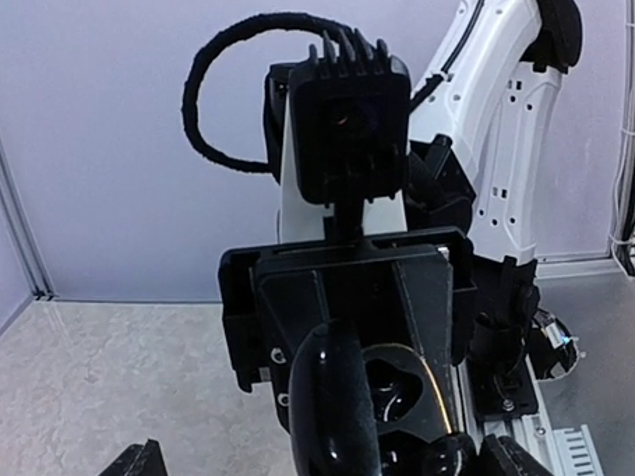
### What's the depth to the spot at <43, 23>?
The distance from the camera to the spot at <43, 23> is 24.8 inches.

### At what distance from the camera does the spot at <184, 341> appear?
Looking through the camera, the spot at <184, 341> is about 25.7 inches away.

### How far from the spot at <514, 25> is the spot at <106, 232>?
The Euclidean distance from the spot at <106, 232> to the spot at <514, 25> measures 27.6 inches.

